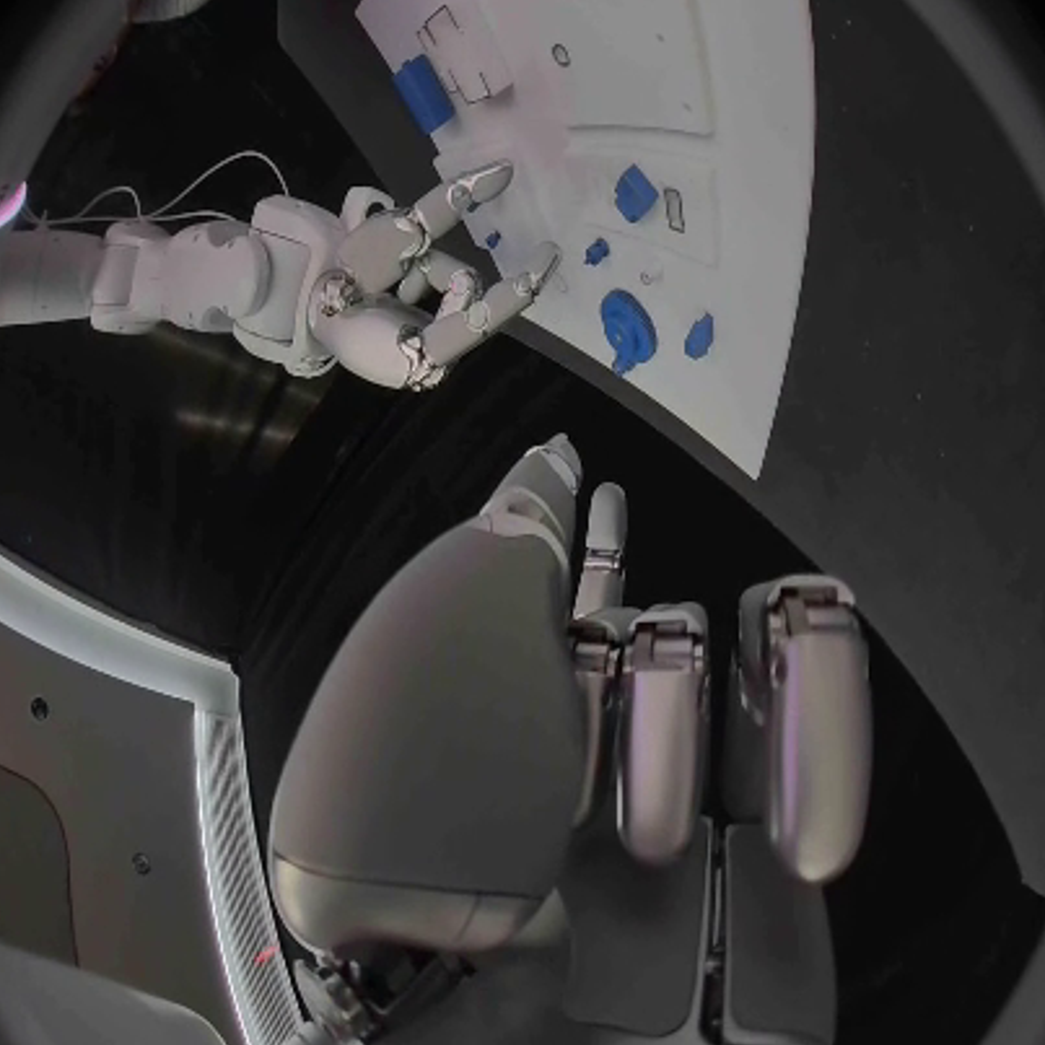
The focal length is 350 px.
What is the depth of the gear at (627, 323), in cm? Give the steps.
Actual size ≈ 5.9 cm
Opposite edges: (618, 288), (637, 363)
Apparent size = √((637 - 618)² + (363 - 288)²) = 77 px
Distance from the camera = focal length · actual size / apparent size = 350 · 5.9 / 77 = 26.8 cm
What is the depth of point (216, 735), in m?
1.250
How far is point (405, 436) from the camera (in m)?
1.165
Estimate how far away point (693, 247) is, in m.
0.159
